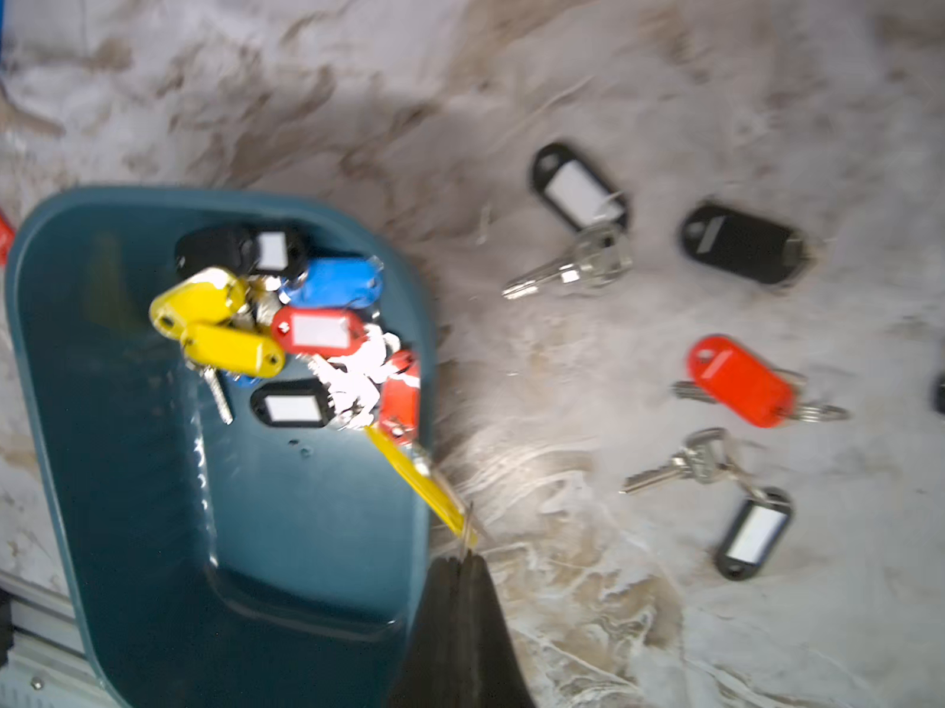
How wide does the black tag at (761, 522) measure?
0.02 metres
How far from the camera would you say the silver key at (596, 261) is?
0.17 metres
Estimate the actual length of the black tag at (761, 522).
0.05 metres
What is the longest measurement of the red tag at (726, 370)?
0.05 metres
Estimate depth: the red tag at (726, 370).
0.17 metres
